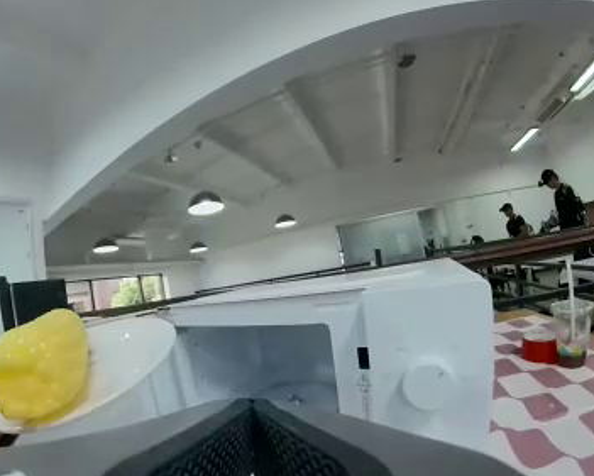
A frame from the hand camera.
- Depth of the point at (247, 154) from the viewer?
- approx. 4073 millimetres
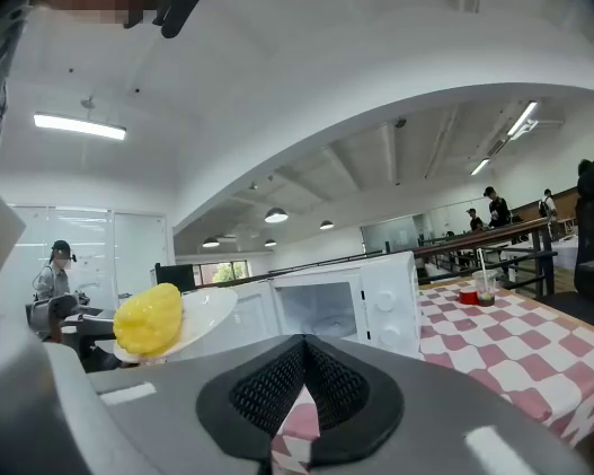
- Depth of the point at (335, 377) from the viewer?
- approx. 70 millimetres
